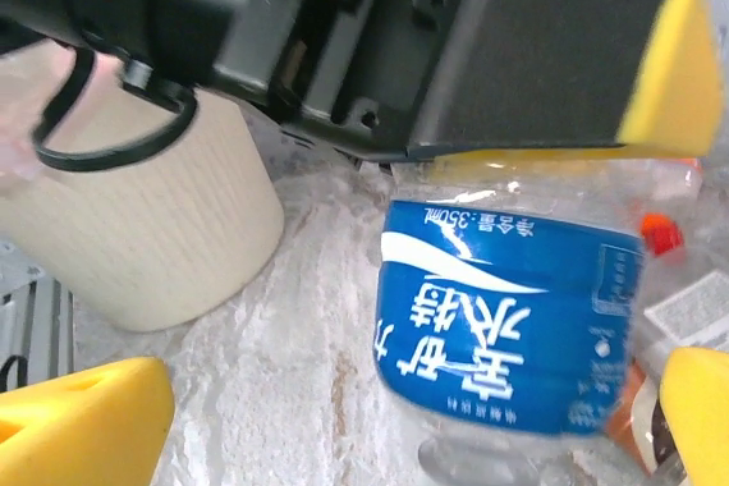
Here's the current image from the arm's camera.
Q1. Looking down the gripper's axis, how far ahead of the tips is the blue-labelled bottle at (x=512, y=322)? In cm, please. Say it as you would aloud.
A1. one centimetre

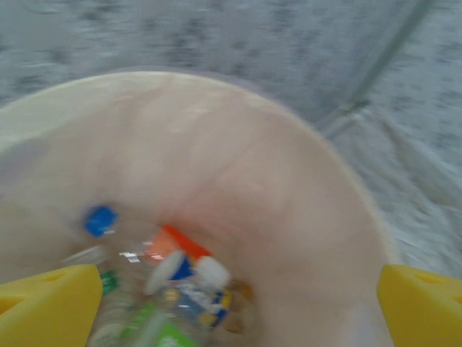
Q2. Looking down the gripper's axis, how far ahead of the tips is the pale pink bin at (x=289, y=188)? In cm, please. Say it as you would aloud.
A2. thirteen centimetres

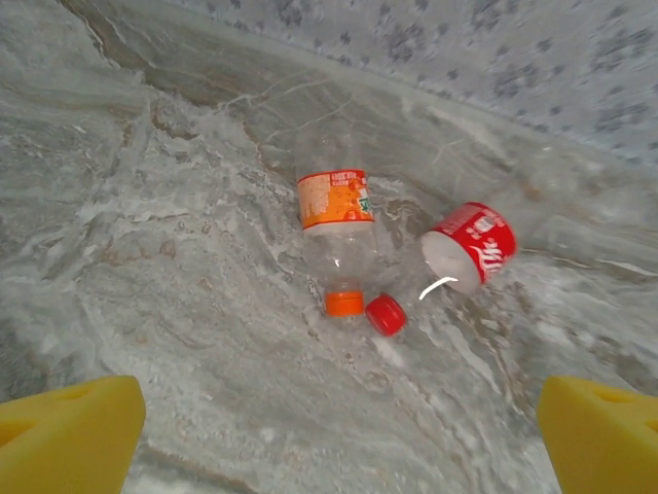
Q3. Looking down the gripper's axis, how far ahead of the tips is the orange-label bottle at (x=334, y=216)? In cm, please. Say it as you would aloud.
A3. twenty-two centimetres

